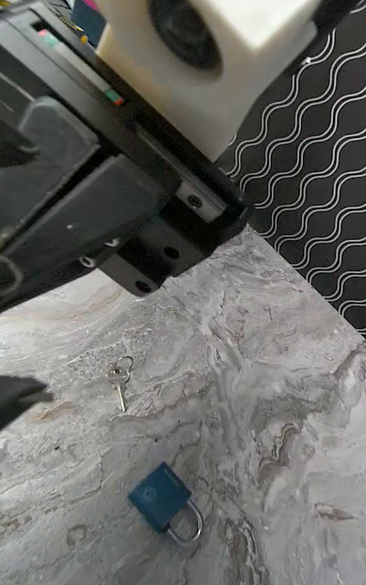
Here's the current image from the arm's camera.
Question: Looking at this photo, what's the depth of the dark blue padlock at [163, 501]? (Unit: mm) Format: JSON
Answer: {"estimate_mm": 325}

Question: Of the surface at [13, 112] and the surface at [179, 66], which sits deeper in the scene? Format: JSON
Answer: {"estimate": "surface at [13, 112]"}

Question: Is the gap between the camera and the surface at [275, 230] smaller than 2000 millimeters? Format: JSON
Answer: {"estimate": true}

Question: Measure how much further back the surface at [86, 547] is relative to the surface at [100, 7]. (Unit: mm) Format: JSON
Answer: {"estimate_mm": 218}

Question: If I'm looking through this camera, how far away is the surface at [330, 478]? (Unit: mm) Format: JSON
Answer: {"estimate_mm": 423}

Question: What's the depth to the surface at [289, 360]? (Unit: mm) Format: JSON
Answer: {"estimate_mm": 505}

